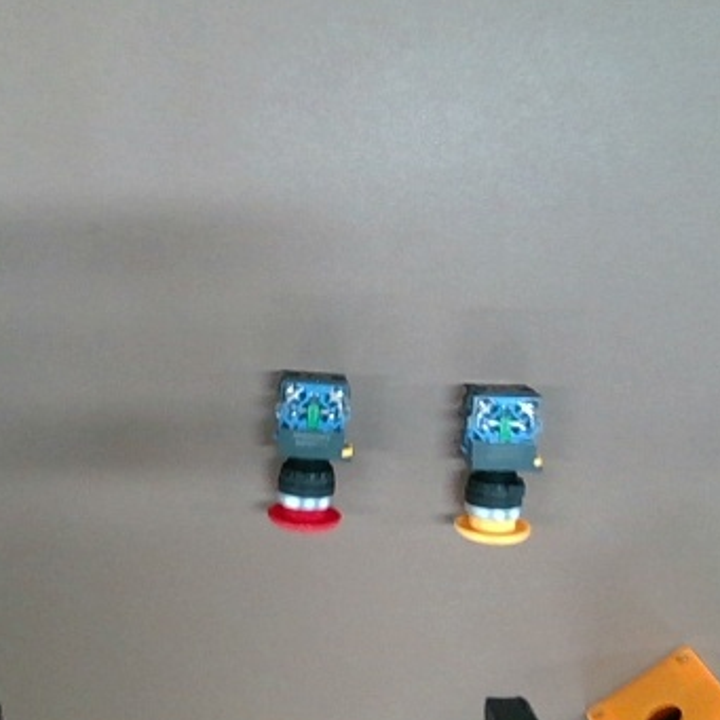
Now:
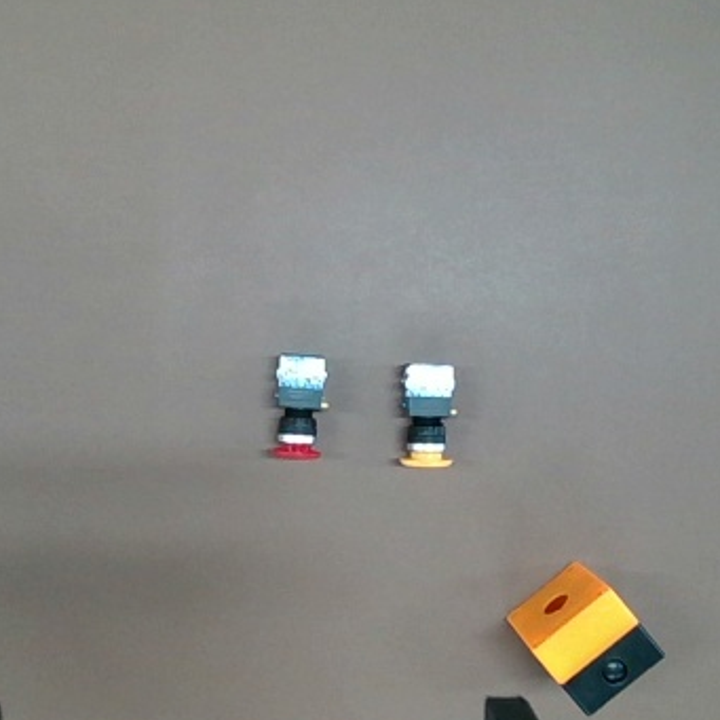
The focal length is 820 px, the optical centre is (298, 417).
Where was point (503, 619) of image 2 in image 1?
[581, 717]
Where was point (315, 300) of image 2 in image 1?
[333, 289]
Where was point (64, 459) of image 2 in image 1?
out of view
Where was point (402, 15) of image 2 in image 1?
out of view
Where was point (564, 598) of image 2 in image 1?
[676, 714]
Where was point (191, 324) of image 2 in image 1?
[145, 325]
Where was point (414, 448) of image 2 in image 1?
[477, 513]
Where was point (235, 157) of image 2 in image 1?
[206, 60]
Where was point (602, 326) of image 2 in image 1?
out of view
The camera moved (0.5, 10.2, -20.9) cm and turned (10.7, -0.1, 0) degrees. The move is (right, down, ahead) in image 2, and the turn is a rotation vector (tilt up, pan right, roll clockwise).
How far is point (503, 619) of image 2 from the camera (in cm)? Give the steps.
In image 1: (581, 717)
Lens distortion: small
With the camera's turn undone = (581, 717) rotated by (-10.7, 0.1, 0) degrees = (609, 906)
Shift in y = 906 - 619 = 287 px
Pixels from centre = 906 - 417 = 489 px
Depth = (focal length * move down - pixels from centre * move ahead) / shift = (820 * 10.2 - 489 * (-20.9)) / 287 = (8364 - (-10220.1)) / 287 = 18584.1 / 287 = 64.8 cm
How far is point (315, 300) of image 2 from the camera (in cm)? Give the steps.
In image 1: (333, 289)
Lens distortion: small
With the camera's turn undone = (333, 289) rotated by (-10.7, 0.1, 0) degrees = (334, 443)
Shift in y = 443 - 300 = 143 px
Pixels from centre = 443 - 417 = 26 px
Depth = (focal length * move down - pixels from centre * move ahead) / shift = (820 * 10.2 - 26 * (-20.9)) / 143 = (8364 - (-543.4)) / 143 = 8907.4 / 143 = 62.3 cm
